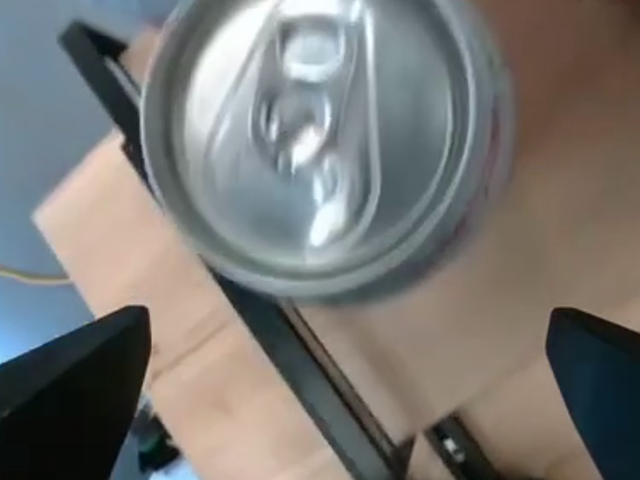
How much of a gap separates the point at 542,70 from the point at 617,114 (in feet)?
0.09

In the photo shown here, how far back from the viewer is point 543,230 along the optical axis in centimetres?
19.0

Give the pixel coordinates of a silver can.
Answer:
(319, 114)

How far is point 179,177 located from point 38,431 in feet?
0.20

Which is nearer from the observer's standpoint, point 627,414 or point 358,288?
point 627,414

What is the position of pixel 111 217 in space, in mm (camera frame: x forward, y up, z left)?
(410, 17, 157)

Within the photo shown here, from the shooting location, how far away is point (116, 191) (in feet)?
1.33

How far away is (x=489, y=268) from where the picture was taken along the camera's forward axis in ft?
0.64

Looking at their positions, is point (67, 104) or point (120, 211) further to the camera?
point (67, 104)

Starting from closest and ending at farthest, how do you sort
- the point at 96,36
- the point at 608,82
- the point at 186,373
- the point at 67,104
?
the point at 608,82 < the point at 96,36 < the point at 186,373 < the point at 67,104

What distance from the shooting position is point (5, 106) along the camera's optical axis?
1508mm

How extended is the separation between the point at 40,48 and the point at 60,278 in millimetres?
626

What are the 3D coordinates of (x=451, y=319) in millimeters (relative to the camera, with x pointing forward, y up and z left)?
(201, -29, -48)

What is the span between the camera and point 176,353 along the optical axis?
0.41 metres

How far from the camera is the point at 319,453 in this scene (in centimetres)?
37.3

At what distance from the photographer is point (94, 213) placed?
1.361 ft

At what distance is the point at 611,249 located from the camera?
0.602 ft

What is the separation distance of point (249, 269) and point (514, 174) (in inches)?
4.50
